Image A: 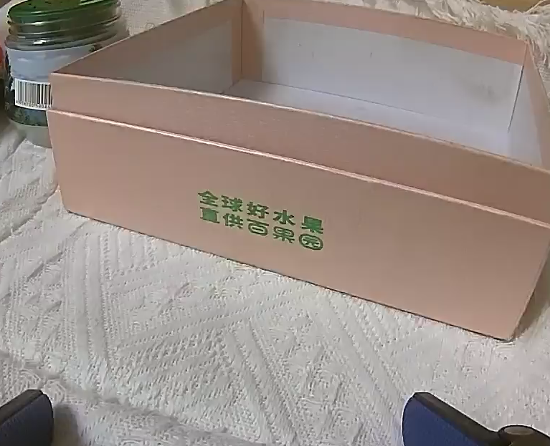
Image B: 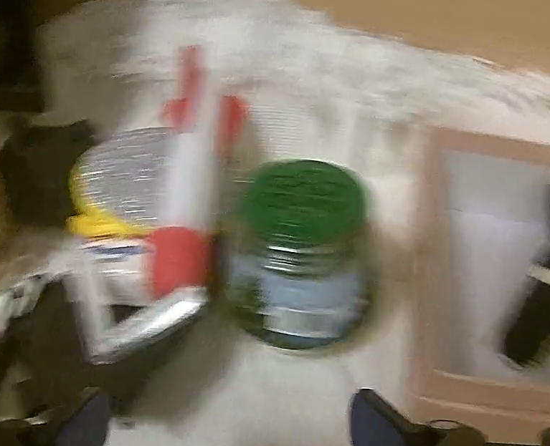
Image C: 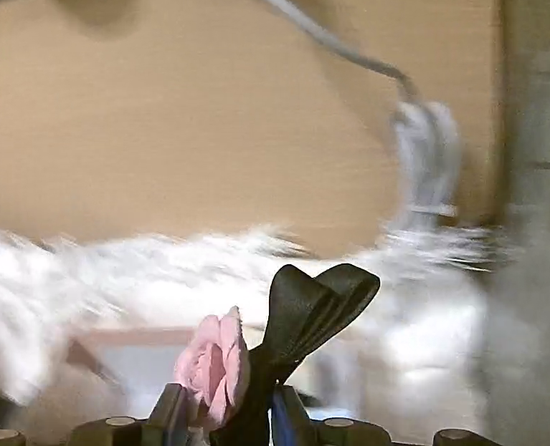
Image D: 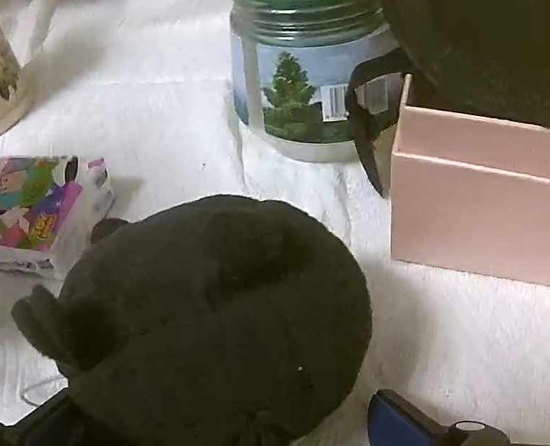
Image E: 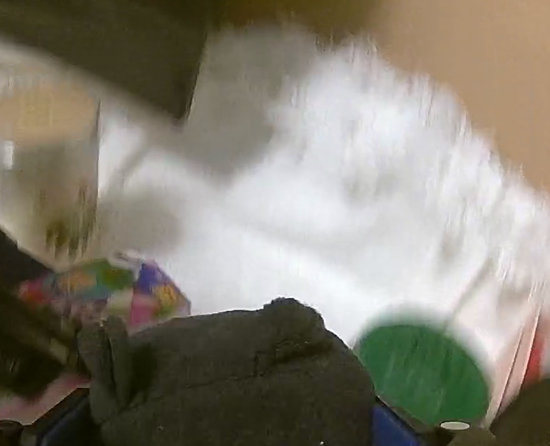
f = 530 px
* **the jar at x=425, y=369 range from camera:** 21.0 cm
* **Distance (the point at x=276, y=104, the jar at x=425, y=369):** 21.7 cm
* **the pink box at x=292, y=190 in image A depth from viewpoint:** 17.4 cm
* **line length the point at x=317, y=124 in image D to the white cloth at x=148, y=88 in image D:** 12.8 cm
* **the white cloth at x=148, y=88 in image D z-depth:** 29.6 cm
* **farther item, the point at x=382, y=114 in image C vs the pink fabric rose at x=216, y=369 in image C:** the point at x=382, y=114 in image C
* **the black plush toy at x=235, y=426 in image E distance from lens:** 10.6 cm
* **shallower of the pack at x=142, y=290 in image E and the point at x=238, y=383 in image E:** the point at x=238, y=383 in image E
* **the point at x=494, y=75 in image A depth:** 30.0 cm
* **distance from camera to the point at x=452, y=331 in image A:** 17.7 cm
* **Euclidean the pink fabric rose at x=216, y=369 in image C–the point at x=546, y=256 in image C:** 21.2 cm
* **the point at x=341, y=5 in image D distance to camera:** 18.7 cm
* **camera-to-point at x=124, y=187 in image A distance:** 20.0 cm
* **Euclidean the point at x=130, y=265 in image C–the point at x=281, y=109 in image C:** 16.4 cm
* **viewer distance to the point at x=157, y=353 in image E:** 11.3 cm
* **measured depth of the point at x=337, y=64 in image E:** 34.8 cm
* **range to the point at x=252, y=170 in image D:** 23.5 cm
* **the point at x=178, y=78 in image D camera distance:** 29.5 cm
